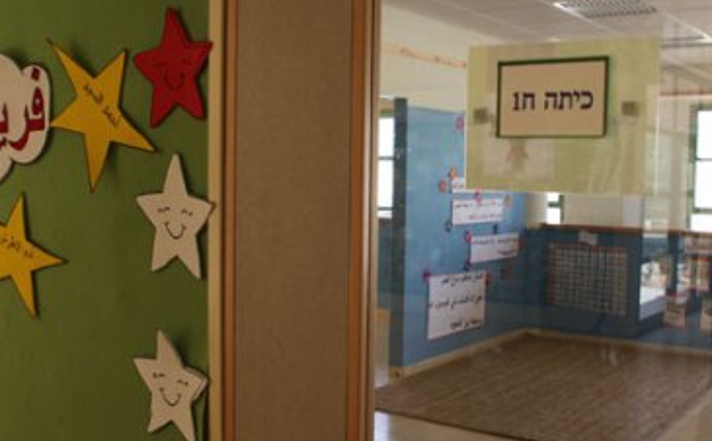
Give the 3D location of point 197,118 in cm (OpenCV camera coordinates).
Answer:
(-31, -20, 167)

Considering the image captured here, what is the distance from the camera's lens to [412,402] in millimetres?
1708

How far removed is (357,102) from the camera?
146cm

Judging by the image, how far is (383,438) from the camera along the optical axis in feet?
5.11

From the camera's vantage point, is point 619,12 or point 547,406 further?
point 547,406

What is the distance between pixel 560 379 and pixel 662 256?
43 centimetres

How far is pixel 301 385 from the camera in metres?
1.56

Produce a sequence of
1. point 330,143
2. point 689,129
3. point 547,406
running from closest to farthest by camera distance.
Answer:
point 689,129 → point 330,143 → point 547,406

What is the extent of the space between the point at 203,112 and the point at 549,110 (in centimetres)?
68

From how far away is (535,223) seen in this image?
1.45 meters

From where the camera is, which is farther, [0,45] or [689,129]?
[0,45]

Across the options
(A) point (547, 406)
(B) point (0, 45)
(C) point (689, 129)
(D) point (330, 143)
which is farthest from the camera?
(A) point (547, 406)

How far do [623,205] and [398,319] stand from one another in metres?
0.49

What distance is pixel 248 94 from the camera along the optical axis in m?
1.59

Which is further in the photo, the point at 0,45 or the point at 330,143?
the point at 0,45

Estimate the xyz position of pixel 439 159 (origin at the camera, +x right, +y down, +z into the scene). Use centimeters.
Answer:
(14, -11, 146)

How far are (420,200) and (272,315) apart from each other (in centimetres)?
35

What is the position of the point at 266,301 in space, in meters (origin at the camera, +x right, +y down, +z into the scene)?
(-0.17, 0.15, 1.59)

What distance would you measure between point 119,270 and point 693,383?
3.87 ft

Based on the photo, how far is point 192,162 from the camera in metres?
1.69

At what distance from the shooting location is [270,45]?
1.56 m

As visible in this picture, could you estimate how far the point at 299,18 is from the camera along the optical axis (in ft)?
5.00

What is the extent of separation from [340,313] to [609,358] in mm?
692
